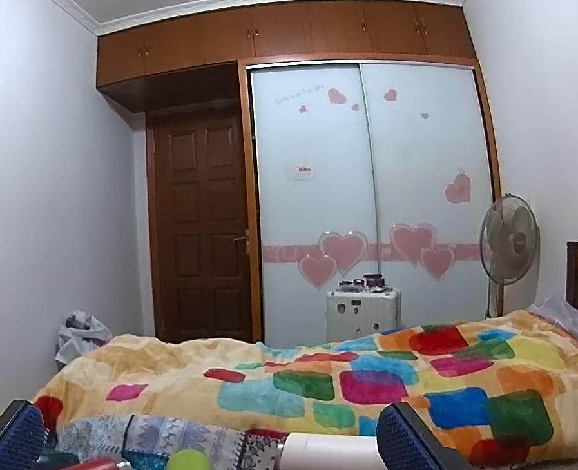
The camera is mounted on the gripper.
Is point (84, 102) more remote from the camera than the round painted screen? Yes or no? Round painted screen not found
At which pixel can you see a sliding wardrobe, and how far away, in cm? (368, 204), 231 centimetres
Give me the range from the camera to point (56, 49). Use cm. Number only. 192
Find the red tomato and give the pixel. Not in the image
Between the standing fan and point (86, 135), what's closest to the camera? standing fan
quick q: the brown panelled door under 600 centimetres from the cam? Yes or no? Yes
